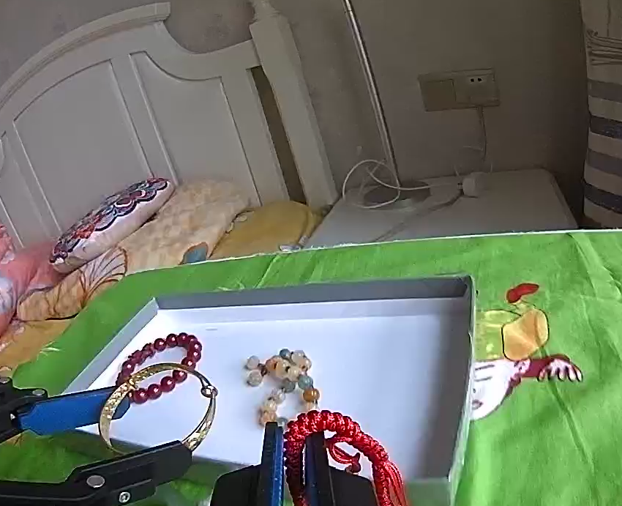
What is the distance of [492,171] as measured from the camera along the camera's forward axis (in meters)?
0.987

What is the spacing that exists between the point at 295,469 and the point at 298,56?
1063 millimetres

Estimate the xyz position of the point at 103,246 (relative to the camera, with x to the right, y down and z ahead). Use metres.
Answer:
(-0.478, -0.028, 0.966)

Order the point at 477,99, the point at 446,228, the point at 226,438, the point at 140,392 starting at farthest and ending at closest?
1. the point at 477,99
2. the point at 446,228
3. the point at 140,392
4. the point at 226,438

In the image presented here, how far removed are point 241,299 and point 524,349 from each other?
22.9 cm

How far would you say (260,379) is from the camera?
0.299 metres

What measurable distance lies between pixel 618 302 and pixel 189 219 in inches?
36.19

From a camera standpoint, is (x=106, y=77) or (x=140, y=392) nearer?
(x=140, y=392)

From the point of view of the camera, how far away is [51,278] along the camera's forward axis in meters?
1.101

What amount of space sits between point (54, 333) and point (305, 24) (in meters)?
0.932

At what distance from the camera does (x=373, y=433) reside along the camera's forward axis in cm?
23.4

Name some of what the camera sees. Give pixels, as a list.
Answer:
- red braided bracelet [347, 437]

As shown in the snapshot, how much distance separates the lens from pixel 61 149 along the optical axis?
1.339 metres

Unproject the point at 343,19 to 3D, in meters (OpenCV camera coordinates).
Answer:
(0.080, -0.553, 0.956)

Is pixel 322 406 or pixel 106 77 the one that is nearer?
pixel 322 406

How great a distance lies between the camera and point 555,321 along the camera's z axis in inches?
10.85

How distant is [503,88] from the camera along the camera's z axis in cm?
91.2

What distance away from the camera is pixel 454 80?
0.943 meters
